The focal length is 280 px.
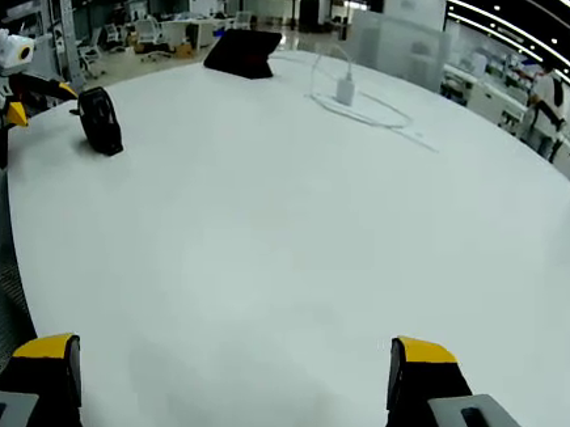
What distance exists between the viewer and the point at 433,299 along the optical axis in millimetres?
221

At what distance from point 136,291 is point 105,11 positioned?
610.5 cm

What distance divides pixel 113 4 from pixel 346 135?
5971mm

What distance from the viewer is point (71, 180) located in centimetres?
27.2

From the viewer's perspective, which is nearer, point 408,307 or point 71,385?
point 71,385

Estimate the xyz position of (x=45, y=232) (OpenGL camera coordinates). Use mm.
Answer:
(-242, -23, -206)

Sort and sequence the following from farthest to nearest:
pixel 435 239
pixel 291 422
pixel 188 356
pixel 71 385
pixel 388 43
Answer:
1. pixel 388 43
2. pixel 435 239
3. pixel 188 356
4. pixel 291 422
5. pixel 71 385

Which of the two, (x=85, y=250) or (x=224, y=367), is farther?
(x=85, y=250)

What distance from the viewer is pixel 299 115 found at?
0.465 meters

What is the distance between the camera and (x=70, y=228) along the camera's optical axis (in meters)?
0.218

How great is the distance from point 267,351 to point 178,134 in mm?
326

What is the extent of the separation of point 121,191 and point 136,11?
19.590ft

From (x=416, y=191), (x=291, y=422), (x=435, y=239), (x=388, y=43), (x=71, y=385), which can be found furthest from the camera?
(x=388, y=43)

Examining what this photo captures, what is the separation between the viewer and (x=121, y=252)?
211 millimetres

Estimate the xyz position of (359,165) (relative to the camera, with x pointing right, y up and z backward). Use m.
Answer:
(0.104, 0.064, -0.367)

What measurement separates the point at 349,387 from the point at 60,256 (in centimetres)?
26.5

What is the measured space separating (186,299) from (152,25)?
457.1 centimetres

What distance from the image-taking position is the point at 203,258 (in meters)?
0.222

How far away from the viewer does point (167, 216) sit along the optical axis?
252mm

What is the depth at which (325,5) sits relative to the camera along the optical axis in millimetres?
4602

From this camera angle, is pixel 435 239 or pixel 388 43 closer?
pixel 435 239

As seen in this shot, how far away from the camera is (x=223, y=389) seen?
14.8 centimetres

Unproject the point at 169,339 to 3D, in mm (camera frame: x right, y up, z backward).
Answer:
(-76, -89, -166)
